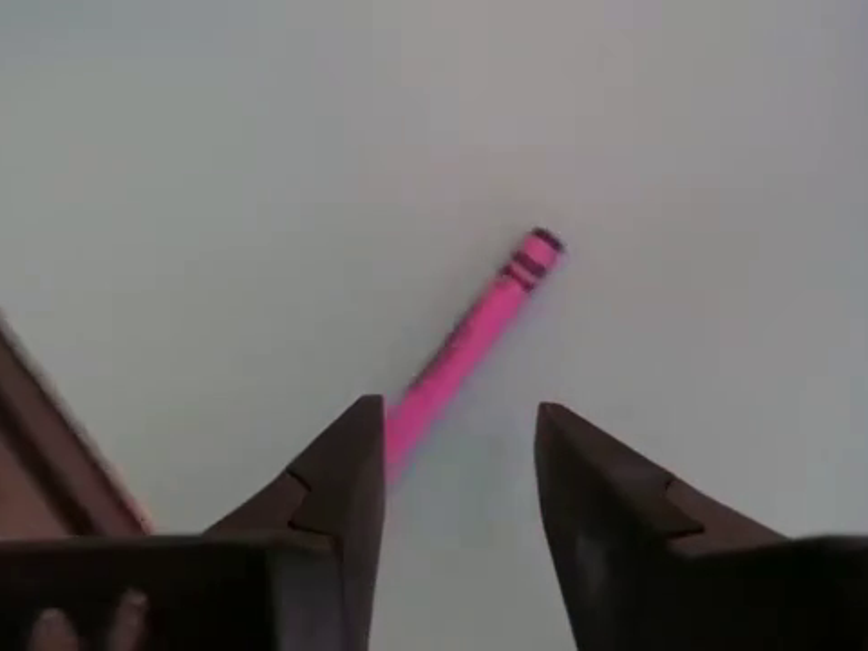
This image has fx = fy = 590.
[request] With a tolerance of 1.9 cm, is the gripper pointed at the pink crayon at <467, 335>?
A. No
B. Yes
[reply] B
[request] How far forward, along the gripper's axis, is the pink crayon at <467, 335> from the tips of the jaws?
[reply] 1.0 in
